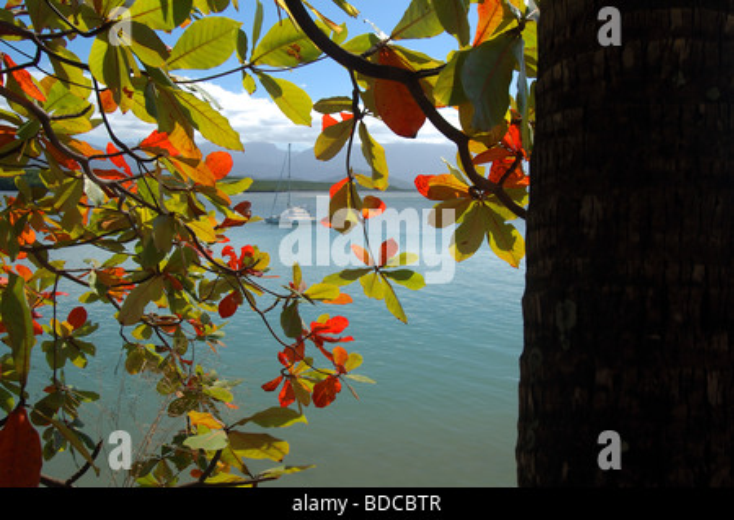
Whats the length of the orange leaf seen at x=397, y=100
Roughly is fine. Spell it out.
Answer: Nineteen centimetres.
need distance the backlit leaf seen at x=490, y=80 to the orange leaf seen at x=397, y=100
Roughly is fine. Spell it out.
Answer: Twenty-two centimetres.
